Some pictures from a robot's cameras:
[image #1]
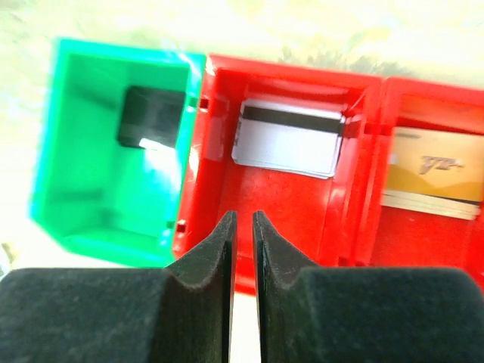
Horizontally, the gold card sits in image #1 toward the right.
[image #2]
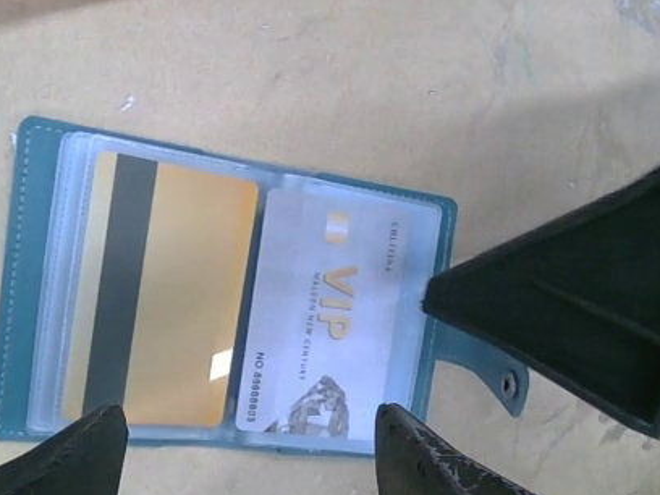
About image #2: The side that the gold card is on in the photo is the left.
